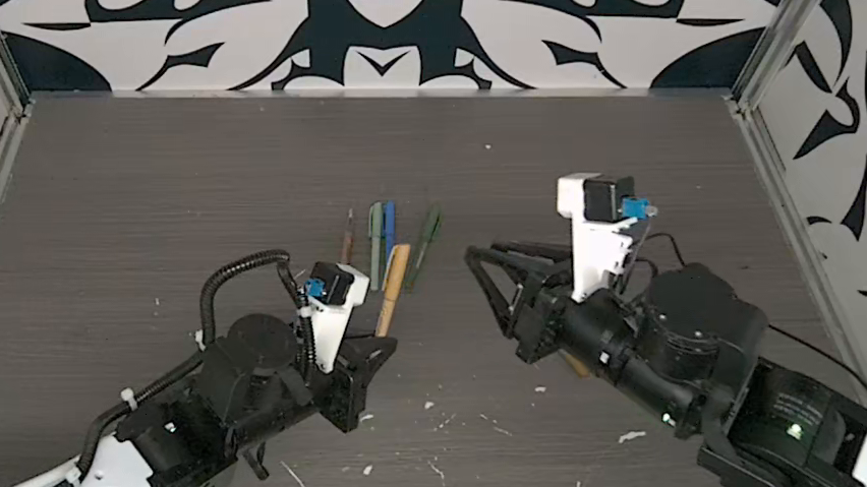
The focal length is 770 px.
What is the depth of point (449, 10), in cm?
118.3
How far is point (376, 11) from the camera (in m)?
1.180
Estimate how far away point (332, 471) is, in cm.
86.4
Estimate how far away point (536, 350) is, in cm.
57.5
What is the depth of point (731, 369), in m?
0.471
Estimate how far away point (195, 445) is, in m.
0.606
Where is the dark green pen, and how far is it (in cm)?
(428, 233), 106.5 cm
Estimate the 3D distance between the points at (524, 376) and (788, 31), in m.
0.693
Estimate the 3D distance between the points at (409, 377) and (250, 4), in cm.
59.7
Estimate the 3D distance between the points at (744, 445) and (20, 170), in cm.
104.9
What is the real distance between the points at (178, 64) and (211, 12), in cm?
12.3
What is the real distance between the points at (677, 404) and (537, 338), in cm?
10.1
